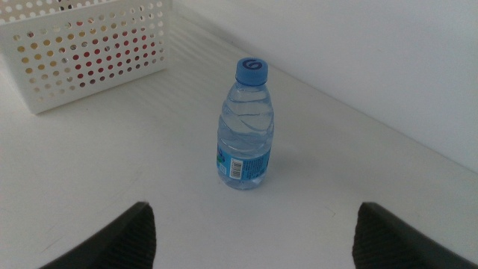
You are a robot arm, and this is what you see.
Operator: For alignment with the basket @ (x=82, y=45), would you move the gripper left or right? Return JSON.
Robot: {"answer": "left"}
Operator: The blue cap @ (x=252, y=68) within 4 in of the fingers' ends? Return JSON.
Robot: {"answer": false}
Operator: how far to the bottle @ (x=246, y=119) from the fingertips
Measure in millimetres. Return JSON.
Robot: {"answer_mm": 239}
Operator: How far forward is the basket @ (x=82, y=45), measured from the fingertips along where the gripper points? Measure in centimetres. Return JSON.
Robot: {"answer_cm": 37.6}
